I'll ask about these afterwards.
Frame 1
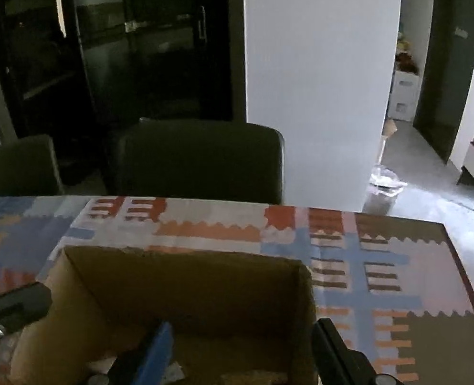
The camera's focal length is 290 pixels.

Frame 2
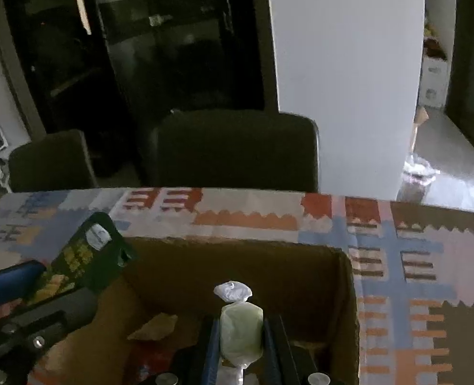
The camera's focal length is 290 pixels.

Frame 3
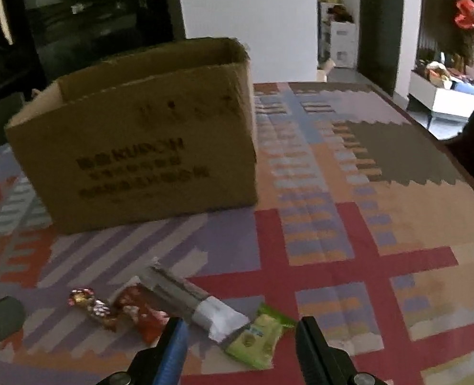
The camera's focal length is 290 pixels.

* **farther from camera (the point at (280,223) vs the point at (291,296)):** point at (280,223)
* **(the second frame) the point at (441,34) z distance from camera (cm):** 238
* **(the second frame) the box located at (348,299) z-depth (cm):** 20
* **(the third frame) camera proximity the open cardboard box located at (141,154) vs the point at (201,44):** open cardboard box located at (141,154)
